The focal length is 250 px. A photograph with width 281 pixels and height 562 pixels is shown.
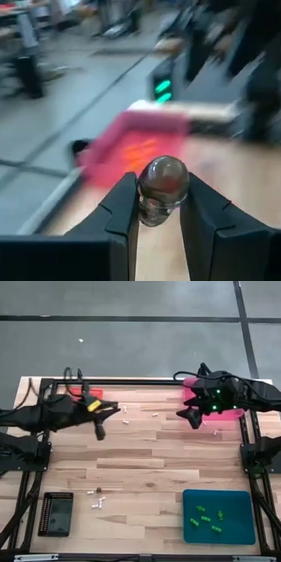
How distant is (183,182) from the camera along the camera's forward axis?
8.3cm

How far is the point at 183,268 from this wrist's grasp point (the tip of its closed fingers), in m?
0.33

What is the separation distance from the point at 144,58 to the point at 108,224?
482.0cm

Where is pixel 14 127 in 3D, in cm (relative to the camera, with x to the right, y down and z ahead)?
(-144.3, -14.7, 284.4)

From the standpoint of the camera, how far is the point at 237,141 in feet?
2.12

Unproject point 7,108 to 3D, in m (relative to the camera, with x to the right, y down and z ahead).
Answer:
(-1.794, -0.426, 3.347)

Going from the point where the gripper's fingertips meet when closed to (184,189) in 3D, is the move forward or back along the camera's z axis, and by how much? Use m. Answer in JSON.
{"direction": "back", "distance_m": 0.025}

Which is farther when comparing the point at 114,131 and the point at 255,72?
the point at 114,131

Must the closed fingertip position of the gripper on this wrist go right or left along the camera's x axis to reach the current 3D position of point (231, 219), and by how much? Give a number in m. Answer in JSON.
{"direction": "right", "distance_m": 0.017}

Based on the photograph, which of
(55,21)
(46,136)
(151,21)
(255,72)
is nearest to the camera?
(255,72)

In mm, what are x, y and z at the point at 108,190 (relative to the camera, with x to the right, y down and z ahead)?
(-69, 109, 545)

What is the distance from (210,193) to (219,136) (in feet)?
2.04

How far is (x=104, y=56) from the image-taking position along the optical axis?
4.99 m

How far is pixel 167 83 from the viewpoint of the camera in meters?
2.21

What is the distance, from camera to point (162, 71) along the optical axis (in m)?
2.23

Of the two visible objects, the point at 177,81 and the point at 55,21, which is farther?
the point at 55,21

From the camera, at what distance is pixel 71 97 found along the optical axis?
134.25 inches

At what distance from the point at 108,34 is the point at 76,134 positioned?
13.753 ft

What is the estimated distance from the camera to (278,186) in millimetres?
508

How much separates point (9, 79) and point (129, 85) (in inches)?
81.12

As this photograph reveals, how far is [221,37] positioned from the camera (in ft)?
1.02

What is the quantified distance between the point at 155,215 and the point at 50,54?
5.87 meters

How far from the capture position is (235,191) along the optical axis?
0.51m

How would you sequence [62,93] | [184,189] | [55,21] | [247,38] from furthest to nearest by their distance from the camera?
[55,21] > [62,93] > [247,38] > [184,189]

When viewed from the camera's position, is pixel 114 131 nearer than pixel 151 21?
Yes

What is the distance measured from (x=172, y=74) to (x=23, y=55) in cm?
244.5

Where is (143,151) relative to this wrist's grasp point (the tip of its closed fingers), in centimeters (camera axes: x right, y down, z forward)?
(0.0, 0.7, 54.3)
